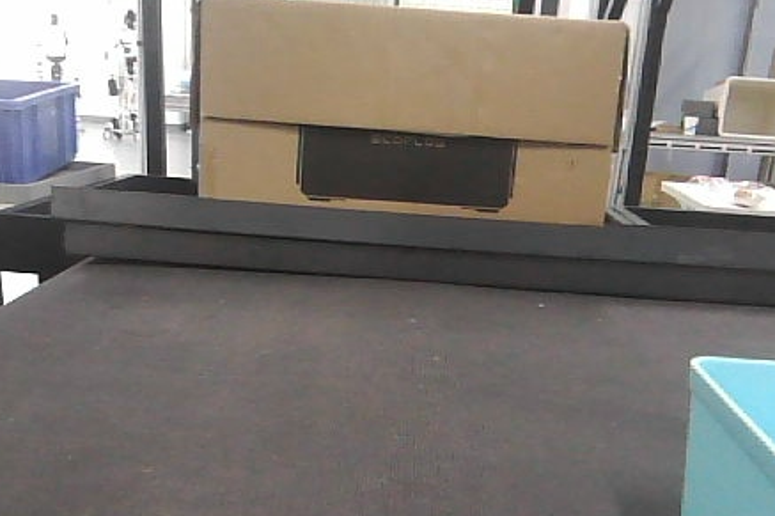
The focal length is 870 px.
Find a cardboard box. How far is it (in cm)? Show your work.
Pixel: (343, 105)
Edges: (201, 95), (615, 124)
Size in the image = √((615 - 201)² + (124 - 95)²) = 415 px
Actual size ≈ 46.2 cm
Depth = focal length × actual size / size in the image = 870 × 46.2 / 415 = 96.9 cm
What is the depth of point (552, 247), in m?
0.979
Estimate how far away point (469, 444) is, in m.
0.581
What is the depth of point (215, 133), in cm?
97.3
